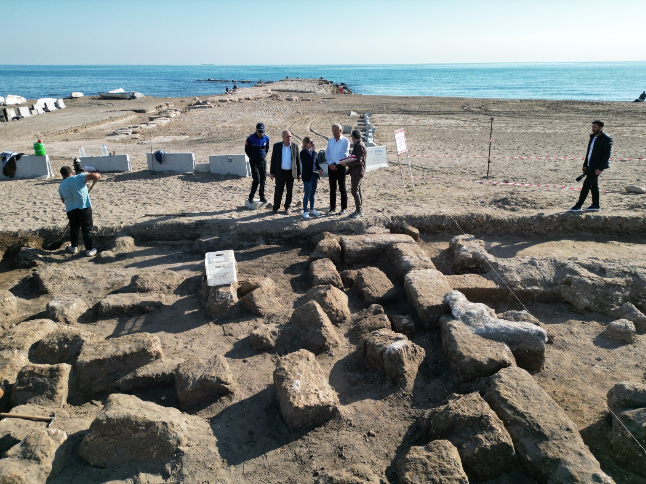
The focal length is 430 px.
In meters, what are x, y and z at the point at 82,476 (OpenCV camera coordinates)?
(-2.12, 2.07, 3.77)

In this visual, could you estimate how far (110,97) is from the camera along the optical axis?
124ft

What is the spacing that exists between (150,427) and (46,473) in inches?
34.5

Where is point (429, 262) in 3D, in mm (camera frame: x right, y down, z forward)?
(1793, 344, 7191)

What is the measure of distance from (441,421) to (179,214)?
7125mm

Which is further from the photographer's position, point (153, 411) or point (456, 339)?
point (456, 339)

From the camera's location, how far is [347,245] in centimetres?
771

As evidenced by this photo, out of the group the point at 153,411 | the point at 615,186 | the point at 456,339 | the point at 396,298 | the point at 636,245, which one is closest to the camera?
the point at 153,411

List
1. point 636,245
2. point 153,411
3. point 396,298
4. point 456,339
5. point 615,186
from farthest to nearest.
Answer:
point 615,186
point 636,245
point 396,298
point 456,339
point 153,411

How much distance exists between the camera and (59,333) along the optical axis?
522cm

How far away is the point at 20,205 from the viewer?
32.8 feet

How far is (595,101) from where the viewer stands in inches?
1170

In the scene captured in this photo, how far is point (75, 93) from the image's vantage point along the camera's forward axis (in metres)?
39.7

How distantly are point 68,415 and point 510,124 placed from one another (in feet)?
71.1

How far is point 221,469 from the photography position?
389 cm

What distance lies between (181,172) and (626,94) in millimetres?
52201

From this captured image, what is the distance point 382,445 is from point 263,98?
34634 mm

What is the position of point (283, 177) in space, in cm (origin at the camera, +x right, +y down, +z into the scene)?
(-84, -137, 909)

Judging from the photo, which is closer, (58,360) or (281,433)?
(281,433)

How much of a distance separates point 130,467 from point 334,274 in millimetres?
3910

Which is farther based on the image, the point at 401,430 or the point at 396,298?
the point at 396,298

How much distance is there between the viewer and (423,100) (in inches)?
1315

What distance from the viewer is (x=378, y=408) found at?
4.59 metres
